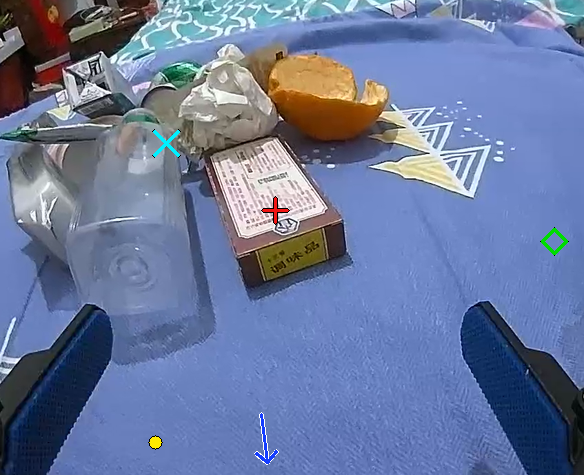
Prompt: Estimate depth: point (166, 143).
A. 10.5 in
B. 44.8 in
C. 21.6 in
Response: A

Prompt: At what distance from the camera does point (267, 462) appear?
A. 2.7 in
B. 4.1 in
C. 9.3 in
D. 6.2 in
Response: D

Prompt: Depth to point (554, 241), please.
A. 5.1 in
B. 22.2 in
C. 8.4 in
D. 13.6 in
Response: C

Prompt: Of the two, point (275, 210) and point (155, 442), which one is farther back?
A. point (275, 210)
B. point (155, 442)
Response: A

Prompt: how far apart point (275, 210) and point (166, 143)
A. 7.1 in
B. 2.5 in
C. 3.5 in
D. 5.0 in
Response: C

